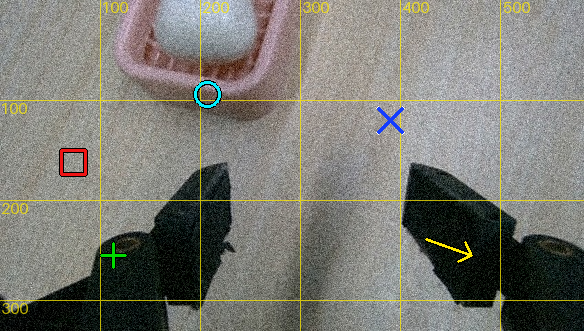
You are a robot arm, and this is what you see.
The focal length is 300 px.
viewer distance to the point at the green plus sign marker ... 63 mm
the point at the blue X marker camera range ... 167 mm
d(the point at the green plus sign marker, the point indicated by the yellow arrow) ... 80 mm
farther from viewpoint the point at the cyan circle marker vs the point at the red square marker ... the point at the red square marker
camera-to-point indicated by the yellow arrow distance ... 70 mm
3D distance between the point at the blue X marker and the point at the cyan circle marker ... 100 mm
